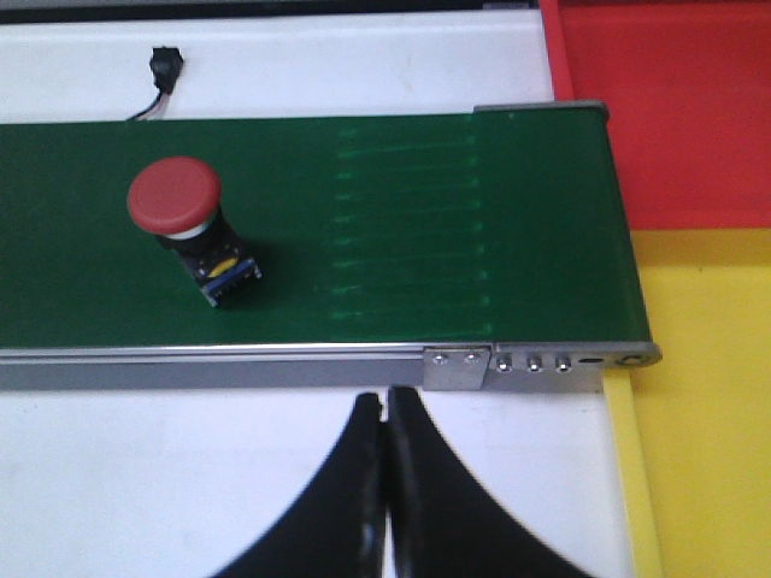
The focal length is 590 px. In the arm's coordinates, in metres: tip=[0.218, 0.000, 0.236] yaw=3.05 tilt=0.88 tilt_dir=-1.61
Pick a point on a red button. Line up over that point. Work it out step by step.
Red button: pixel (175, 193)
Where the gripper would land: (422, 548)
Gap right in the picture ~ -0.095 m
Gap up in the picture ~ 0.126 m
Picture right, in the arm's axes = (cos(yaw), sin(yaw)) = (cos(3.05), sin(3.05)) = (-0.996, 0.091)
Picture up, in the arm's axes = (-sin(yaw), cos(yaw)) = (-0.091, -0.996)
Move = gap right * picture right + gap up * picture up = -0.095 * (-0.996, 0.091) + 0.126 * (-0.091, -0.996) = (0.083, -0.134) m
New position = tip + move = (0.218, 0.000) + (0.083, -0.134) = (0.301, -0.134) m
Distance to move = sqrt(0.083**2 + (-0.134)**2) = 0.158 m
Lined up to begin with (within 0.02 m)? 0.158 >= 0.02, so no
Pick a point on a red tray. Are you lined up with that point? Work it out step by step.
Red tray: pixel (678, 69)
Where the gripper would land: (422, 548)
Gap right in the picture ~ 0.209 m
Gap up in the picture ~ 0.330 m
Picture right, in the arm's axes = (cos(yaw), sin(yaw)) = (cos(3.05), sin(3.05)) = (-0.996, 0.091)
Picture up, in the arm's axes = (-sin(yaw), cos(yaw)) = (-0.091, -0.996)
Move = gap right * picture right + gap up * picture up = 0.209 * (-0.996, 0.091) + 0.330 * (-0.091, -0.996) = (-0.238, -0.310) m
New position = tip + move = (0.218, 0.000) + (-0.238, -0.310) = (-0.020, -0.310) m
Distance to move = sqrt((-0.238)**2 + (-0.310)**2) = 0.391 m
Lined up (within 0.02 m)? 0.391 >= 0.02, so no
